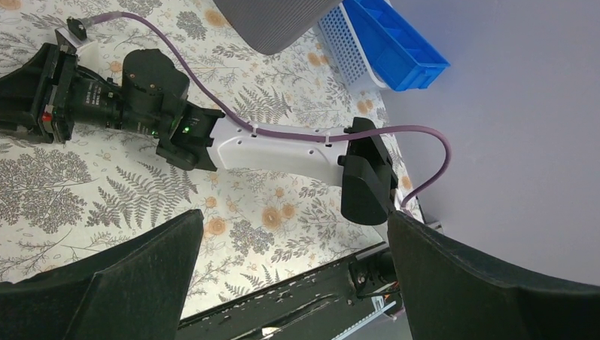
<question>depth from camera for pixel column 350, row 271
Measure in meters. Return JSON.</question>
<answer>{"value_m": 0.650}</answer>
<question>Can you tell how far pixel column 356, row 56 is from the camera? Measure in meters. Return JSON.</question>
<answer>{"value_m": 0.771}</answer>
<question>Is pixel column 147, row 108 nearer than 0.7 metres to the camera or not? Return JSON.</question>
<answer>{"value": true}</answer>
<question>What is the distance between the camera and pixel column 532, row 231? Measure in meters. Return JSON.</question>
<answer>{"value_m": 0.758}</answer>
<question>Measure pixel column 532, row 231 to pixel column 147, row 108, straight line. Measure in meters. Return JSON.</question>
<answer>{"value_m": 0.854}</answer>
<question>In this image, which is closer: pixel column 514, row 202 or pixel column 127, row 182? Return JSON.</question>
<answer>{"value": "pixel column 127, row 182"}</answer>
